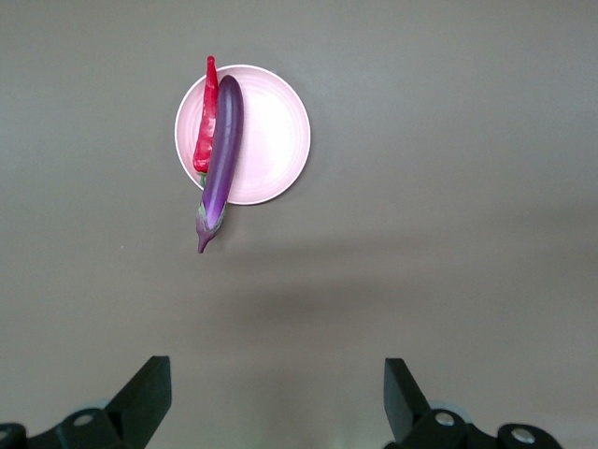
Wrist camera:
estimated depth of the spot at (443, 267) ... 57.7 cm
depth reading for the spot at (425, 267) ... 57.8 cm
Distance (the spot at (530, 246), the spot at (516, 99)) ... 22.7 cm
